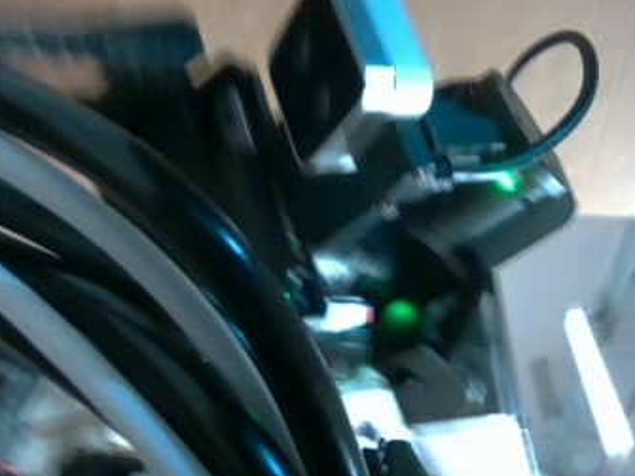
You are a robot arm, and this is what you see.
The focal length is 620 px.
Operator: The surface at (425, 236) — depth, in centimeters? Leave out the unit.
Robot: 25.2
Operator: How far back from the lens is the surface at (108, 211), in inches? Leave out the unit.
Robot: 3.2
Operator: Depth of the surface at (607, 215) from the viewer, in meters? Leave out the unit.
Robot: 0.909
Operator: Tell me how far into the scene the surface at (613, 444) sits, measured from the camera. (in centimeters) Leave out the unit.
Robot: 357.9
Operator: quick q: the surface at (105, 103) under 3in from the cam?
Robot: no
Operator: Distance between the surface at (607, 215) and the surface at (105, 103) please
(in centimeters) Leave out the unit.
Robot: 86.8
